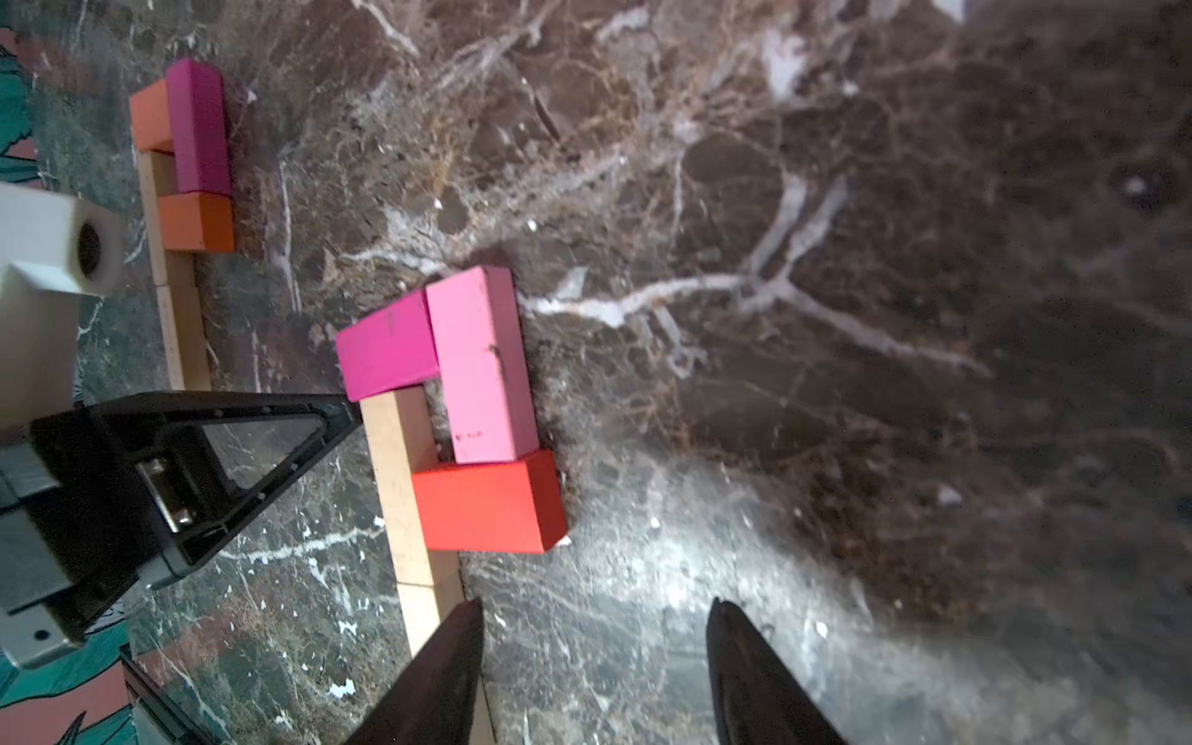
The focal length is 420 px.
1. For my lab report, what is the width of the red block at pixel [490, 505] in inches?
about 1.1 in
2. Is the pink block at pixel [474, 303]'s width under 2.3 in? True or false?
true
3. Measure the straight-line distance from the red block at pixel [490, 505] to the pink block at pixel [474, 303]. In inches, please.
about 2.5 in
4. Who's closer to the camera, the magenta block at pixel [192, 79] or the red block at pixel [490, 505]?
the red block
